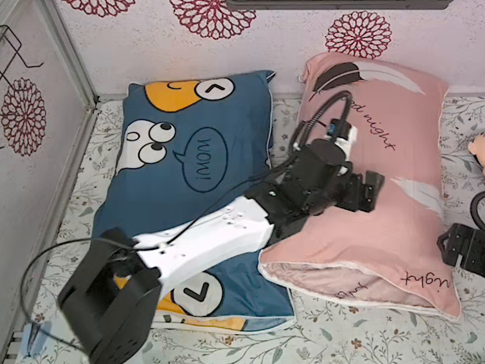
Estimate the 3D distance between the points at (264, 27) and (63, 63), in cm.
52.6
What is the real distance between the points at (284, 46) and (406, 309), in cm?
69.2
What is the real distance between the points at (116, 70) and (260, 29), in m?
0.42
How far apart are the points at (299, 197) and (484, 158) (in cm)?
61.4
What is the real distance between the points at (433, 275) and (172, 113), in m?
0.69
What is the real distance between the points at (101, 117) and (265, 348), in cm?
73.6
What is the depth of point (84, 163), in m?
1.10
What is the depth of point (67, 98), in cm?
117.5
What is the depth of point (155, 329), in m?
0.84
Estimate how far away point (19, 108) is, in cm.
95.8
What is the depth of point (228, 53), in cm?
117.6
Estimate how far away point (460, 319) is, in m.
0.85
